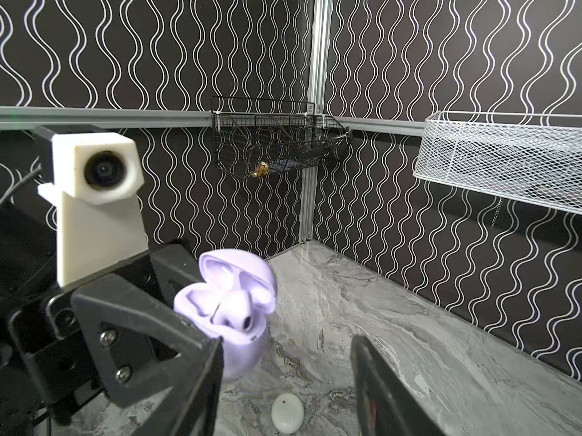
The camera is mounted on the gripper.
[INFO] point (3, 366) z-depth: 16.6 cm
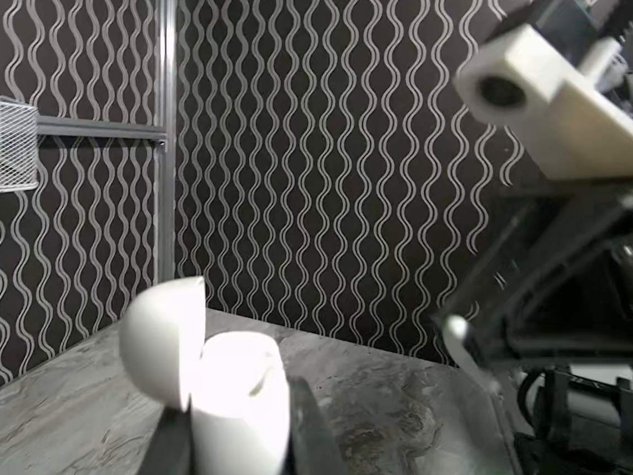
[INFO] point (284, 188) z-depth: 84.7 cm
